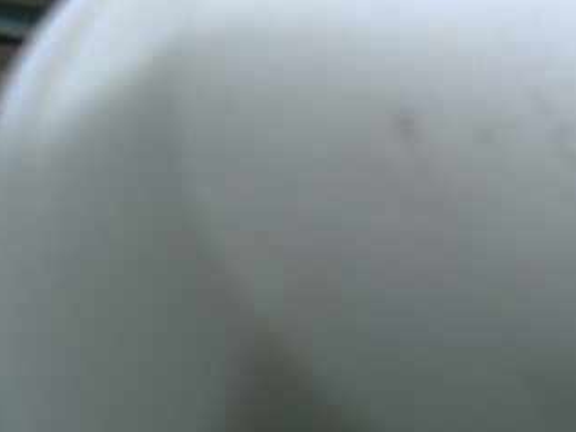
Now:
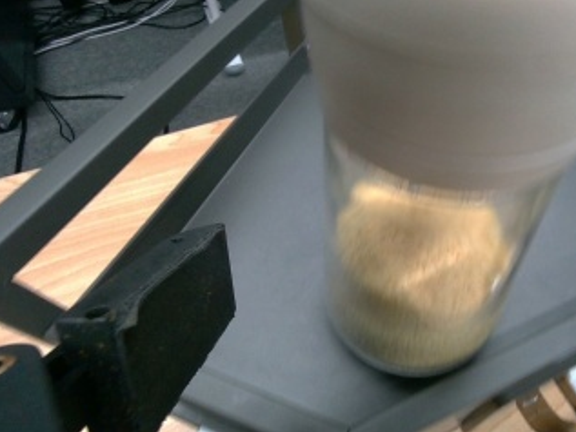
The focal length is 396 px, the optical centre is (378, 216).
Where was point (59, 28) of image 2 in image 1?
out of view
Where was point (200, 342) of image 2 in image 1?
on the gripper
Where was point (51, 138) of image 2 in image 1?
out of view
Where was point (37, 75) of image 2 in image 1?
out of view
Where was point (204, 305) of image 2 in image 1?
on the gripper
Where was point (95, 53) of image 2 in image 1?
out of view
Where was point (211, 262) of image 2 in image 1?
out of view
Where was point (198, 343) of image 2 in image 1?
on the gripper
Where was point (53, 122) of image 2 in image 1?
out of view
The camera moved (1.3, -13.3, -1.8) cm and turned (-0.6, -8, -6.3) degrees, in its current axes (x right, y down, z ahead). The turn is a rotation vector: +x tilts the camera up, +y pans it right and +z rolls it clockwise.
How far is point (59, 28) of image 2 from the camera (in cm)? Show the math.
Match in image 1: out of view, so can't triangulate
Estimated depth: about 178.6 cm
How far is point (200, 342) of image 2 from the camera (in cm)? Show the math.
Match in image 1: it moves with the camera, so can't triangulate
Estimated depth: about 8.2 cm
